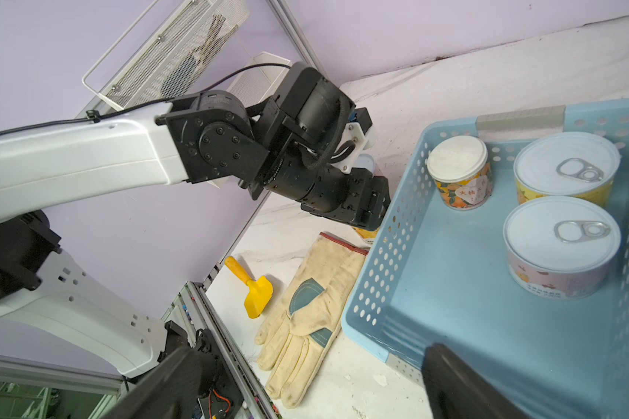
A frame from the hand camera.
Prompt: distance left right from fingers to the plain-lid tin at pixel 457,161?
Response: 18.3 cm right.

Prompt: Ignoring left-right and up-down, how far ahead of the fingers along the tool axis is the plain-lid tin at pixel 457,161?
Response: Approx. 24.5 cm.

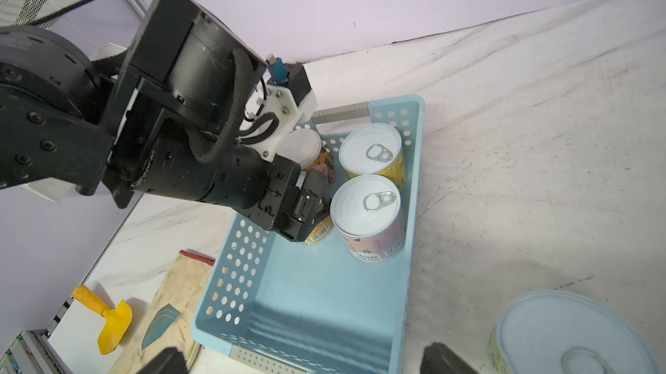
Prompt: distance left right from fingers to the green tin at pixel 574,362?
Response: 17.1 cm right.

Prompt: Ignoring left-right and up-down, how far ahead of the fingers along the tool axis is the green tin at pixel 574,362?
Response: Approx. 4.6 cm.

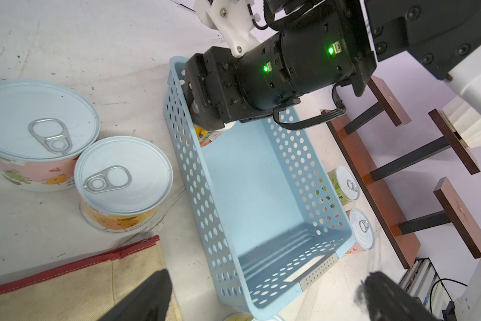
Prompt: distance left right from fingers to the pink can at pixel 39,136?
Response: 18.5 cm left.

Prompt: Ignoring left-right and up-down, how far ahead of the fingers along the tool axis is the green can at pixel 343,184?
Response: Approx. 29.6 cm.

